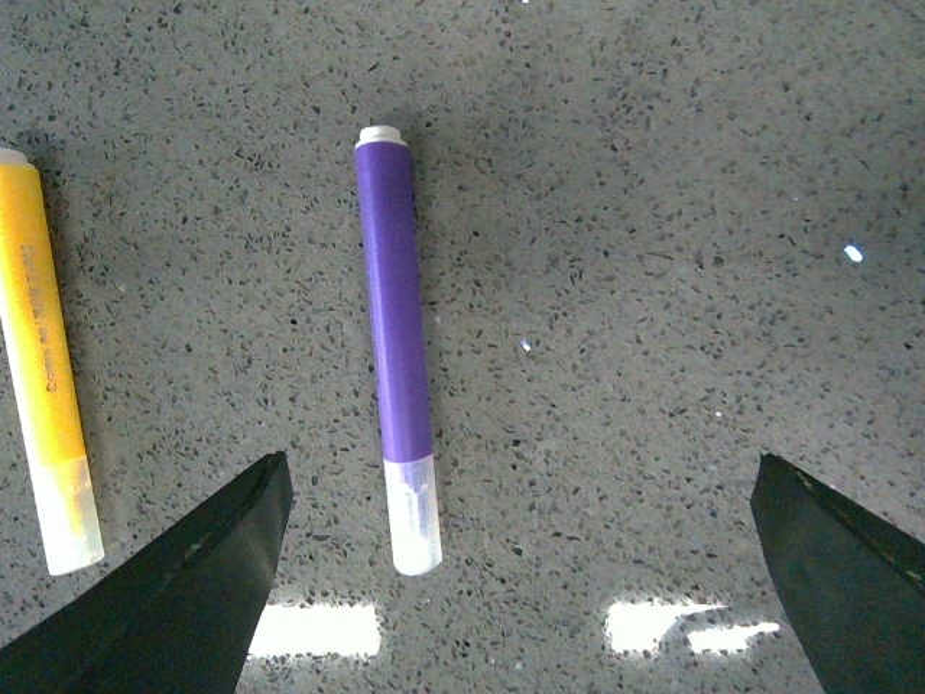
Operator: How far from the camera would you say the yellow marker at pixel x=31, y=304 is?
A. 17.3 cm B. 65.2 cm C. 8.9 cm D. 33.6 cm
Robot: A
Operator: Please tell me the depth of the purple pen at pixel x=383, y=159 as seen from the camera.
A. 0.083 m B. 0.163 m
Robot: B
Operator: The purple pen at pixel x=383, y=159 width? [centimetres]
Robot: 1.4 cm
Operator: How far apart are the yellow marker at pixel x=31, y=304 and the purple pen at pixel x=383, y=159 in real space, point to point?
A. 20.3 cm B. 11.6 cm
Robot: B
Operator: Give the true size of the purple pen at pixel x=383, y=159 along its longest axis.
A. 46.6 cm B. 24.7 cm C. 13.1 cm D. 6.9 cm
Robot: C
